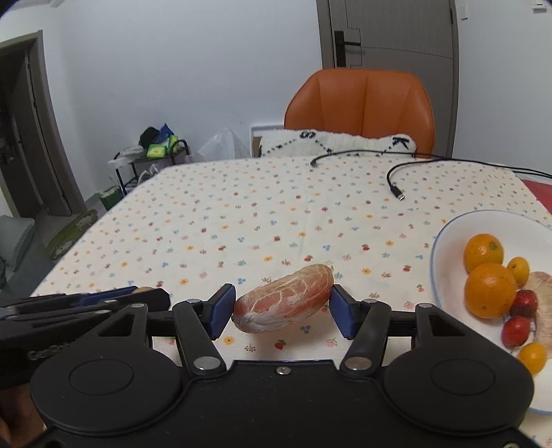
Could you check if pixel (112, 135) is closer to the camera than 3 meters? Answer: Yes.
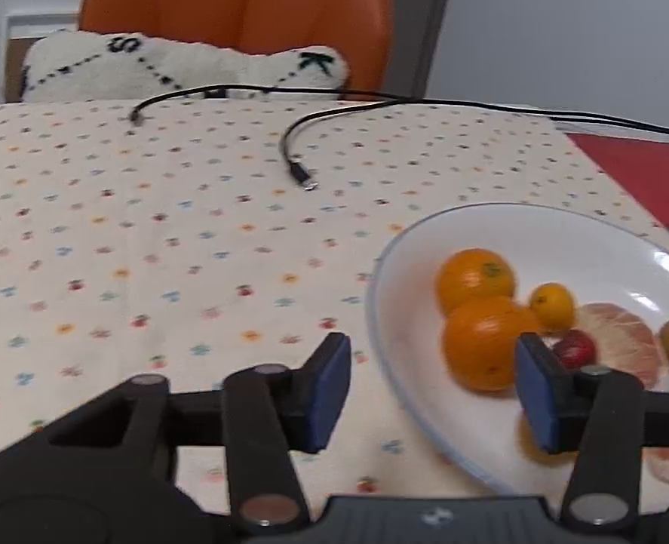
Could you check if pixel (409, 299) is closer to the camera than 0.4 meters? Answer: Yes.
